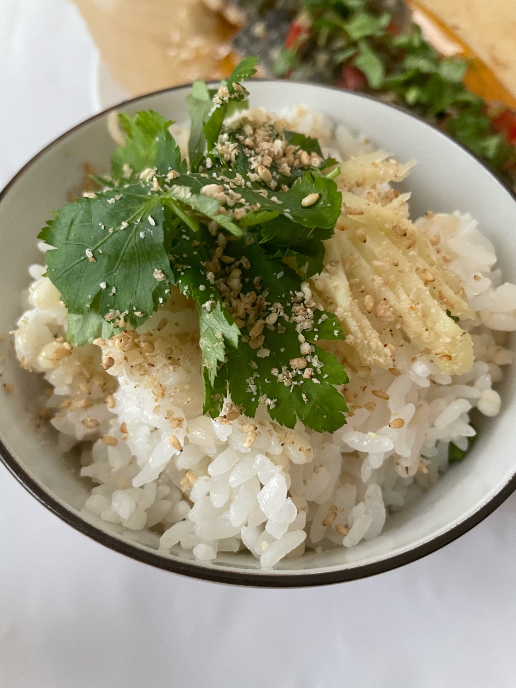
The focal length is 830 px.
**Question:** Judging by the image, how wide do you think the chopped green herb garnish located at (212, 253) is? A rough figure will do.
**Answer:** About 0.07 metres

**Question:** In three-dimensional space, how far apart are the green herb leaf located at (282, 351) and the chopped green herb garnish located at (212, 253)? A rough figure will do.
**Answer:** About 0.02 metres

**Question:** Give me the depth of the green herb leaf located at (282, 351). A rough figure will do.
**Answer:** About 0.16 metres

